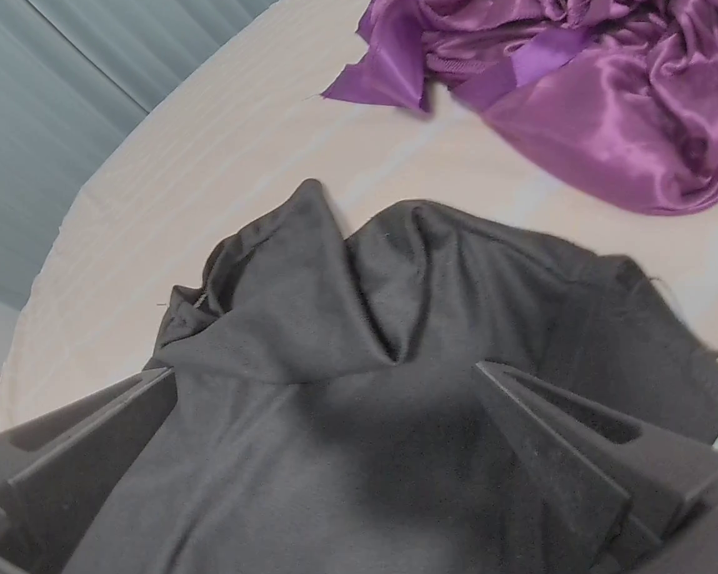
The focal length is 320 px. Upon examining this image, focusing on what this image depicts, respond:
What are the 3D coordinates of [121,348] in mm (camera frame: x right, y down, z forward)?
(-199, 62, 237)

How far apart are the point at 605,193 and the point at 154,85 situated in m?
1.446

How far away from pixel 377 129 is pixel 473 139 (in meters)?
0.072

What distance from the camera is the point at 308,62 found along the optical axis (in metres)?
0.319

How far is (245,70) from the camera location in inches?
17.47

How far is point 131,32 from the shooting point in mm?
771

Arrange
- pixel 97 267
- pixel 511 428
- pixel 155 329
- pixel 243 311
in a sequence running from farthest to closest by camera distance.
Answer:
pixel 97 267 > pixel 155 329 > pixel 243 311 > pixel 511 428

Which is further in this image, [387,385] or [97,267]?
[97,267]

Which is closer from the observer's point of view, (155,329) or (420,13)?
(420,13)

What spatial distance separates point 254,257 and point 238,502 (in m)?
0.126

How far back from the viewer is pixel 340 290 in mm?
141

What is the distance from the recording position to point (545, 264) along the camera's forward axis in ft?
0.365

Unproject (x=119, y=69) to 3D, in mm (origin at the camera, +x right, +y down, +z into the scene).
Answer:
(-926, -808, 850)

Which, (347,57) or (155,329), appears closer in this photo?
(155,329)

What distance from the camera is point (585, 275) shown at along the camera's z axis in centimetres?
10.2

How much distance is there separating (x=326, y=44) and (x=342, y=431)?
40.1cm

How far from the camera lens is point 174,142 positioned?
1.468 feet

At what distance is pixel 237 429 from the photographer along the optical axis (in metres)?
0.138

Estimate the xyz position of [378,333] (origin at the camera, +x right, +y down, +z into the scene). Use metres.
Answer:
(0.008, 0.018, 0.130)

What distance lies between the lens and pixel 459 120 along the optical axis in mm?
169

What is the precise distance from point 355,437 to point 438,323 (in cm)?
5.1

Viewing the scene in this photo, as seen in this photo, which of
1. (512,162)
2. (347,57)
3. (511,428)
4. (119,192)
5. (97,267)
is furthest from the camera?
(119,192)

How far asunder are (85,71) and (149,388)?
1.485 meters
